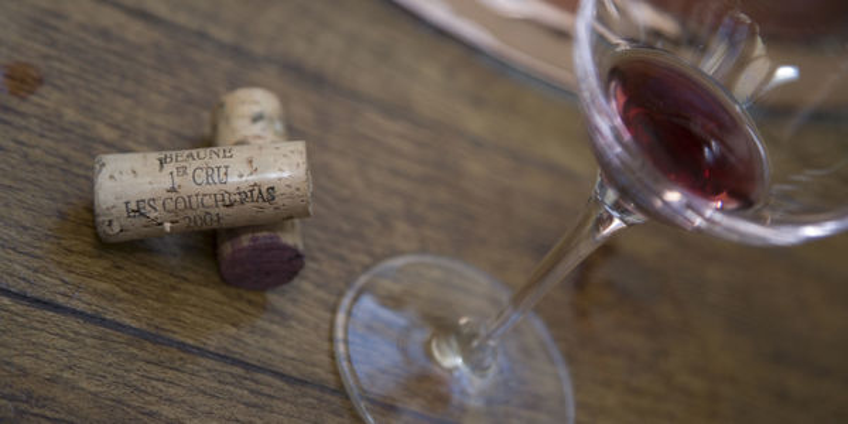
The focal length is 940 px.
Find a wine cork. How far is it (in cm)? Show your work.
Pixel: (199, 190)
Endpoints: (95, 201), (307, 178)
Apparent span = √((307 − 95)² + (201 − 178)²) = 213 px
Physical span ≈ 4.7 cm
Depth = focal length × physical span / apparent span = 940 × 4.7 / 213 = 20.7 cm
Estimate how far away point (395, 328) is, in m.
0.247
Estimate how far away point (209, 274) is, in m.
0.226
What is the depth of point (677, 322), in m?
0.295
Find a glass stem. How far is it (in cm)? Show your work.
Pixel: (539, 281)
Endpoints: (448, 366), (621, 201)
Apparent span = √((621 − 448)² + (366 − 201)²) = 239 px
Physical span ≈ 5.8 cm
Depth = focal length × physical span / apparent span = 940 × 5.8 / 239 = 22.8 cm
